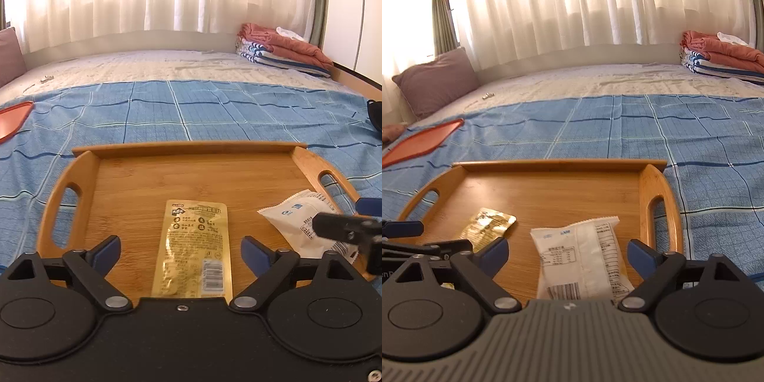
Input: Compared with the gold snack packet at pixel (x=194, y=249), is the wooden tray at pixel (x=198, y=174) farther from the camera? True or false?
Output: True.
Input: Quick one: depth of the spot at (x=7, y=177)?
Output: That's 25.6 cm.
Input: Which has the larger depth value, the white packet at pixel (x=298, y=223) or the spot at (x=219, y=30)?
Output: It's the spot at (x=219, y=30).
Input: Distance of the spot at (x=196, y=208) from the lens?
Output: 23.2 cm, roughly.
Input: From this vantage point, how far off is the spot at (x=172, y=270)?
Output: Approximately 17.6 cm.
